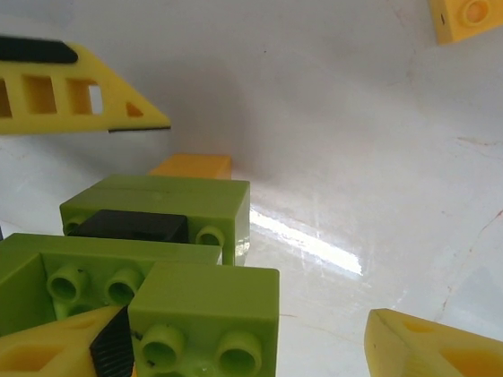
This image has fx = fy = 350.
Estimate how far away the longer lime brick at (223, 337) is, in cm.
7.5
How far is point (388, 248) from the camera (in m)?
0.189
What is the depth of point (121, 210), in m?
0.117
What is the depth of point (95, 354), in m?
0.072
